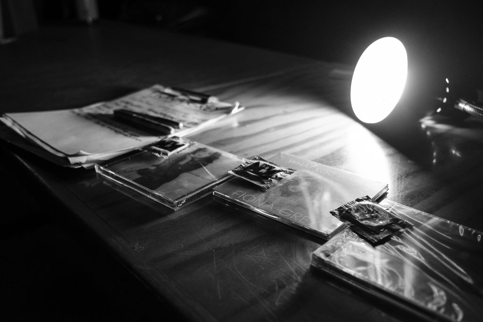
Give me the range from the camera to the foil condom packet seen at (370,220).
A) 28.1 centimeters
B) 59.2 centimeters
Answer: B
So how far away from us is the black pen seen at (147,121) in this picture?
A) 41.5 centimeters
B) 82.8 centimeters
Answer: B
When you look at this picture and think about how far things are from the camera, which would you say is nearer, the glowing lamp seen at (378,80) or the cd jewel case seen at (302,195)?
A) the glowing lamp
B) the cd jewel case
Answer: B
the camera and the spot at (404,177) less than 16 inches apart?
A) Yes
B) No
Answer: B
